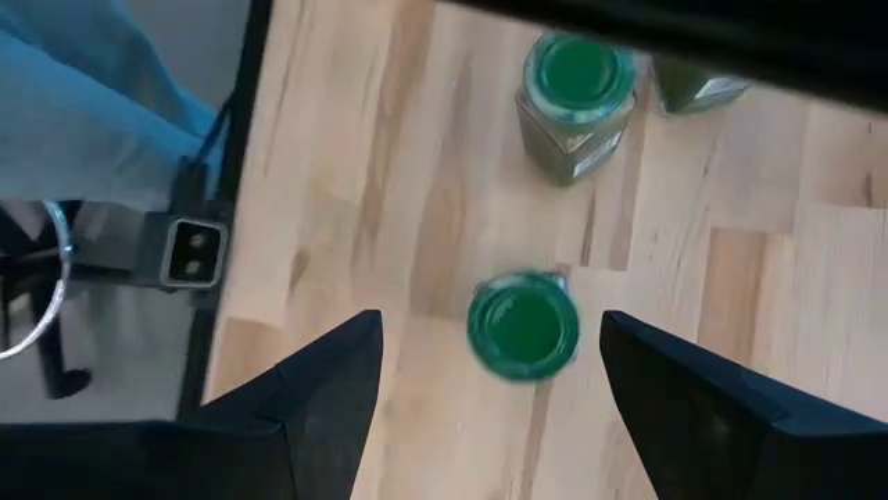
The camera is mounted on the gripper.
**If you edit the photo so the green-lidded spice jar at (522, 311) and the toppled green-capped jar at (695, 89) trade places, would the toppled green-capped jar at (695, 89) then be on the left or right of the green-lidded spice jar at (522, 311)?**
Left

**Sweeping the green-lidded spice jar at (522, 311) away from the toppled green-capped jar at (695, 89) means moving it which way in the image, right or left?**
Left

**If you index the photo as a matrix with rows counted from the top, does the green-lidded spice jar at (522, 311) sit in a later row than the toppled green-capped jar at (695, 89)?**
Yes

